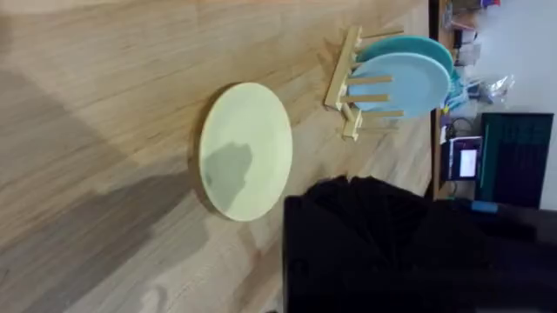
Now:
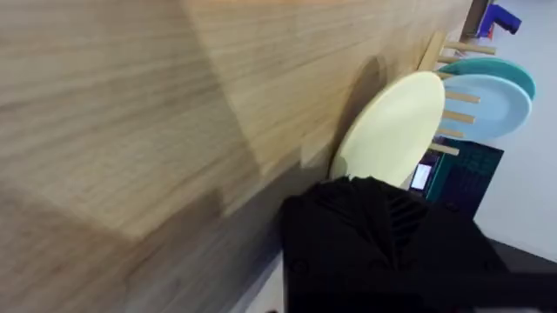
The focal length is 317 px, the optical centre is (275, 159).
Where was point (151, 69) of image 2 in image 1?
out of view
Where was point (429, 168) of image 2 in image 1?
[475, 152]
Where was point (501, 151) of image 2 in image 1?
[551, 115]
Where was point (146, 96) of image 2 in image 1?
out of view
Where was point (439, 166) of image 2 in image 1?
[484, 148]
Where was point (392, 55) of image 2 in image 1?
[262, 65]
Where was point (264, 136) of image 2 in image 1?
[68, 159]
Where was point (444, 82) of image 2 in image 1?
[359, 70]
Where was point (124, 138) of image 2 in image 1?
out of view
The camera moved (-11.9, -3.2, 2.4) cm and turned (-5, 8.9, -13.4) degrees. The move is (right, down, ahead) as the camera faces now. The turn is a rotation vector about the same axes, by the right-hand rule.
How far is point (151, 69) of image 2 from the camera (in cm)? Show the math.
Same point in image 1: out of view, so can't triangulate
Estimated depth ≈ 6.7 cm
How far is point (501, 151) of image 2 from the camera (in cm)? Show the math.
Same point in image 1: (551, 115)
Lens distortion: small
Without the rotation = (551, 115) rotated by (5, -8.9, 13.4) degrees = (481, 147)
Disparity in x = 481 - 501 = -20 px
Pixels from centre = 481 - 275 = 206 px
Depth = (focal length · move right - pixels from centre · move ahead) / disparity = (317 · (-11.9) - 206 · 2.4) / (-20) = (-3772.3 - 494.4) / (-20) = -4266.7 / (-20) = 213.3 cm
